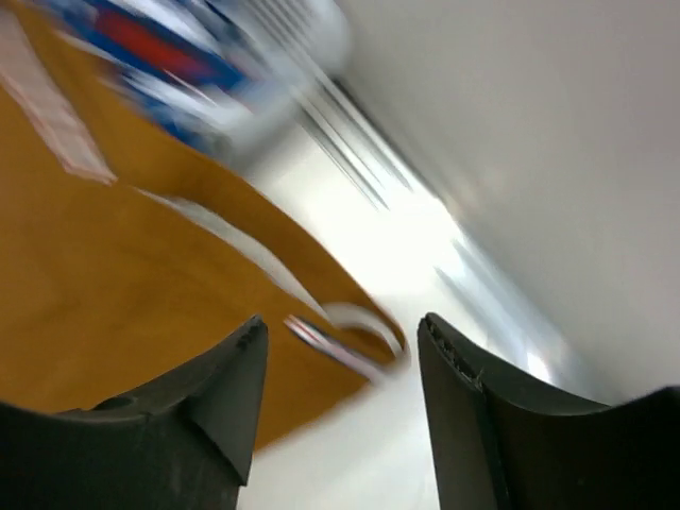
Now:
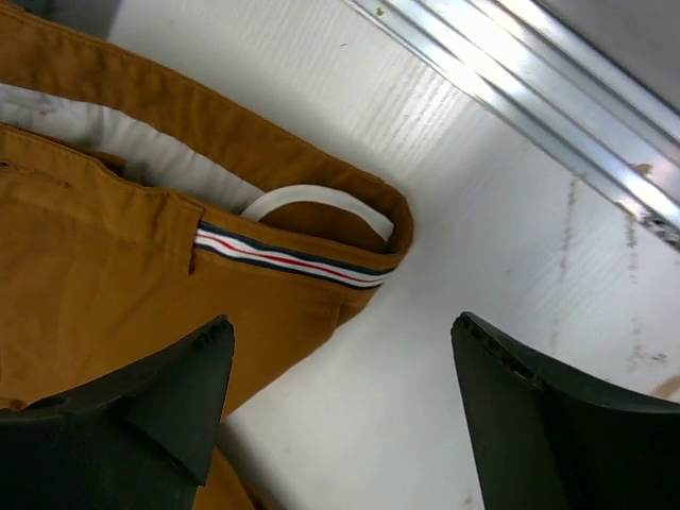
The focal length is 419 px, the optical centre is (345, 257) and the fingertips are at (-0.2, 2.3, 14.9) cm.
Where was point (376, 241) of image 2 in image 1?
[388, 353]
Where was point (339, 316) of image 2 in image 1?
[347, 393]
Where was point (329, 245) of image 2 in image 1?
[357, 342]
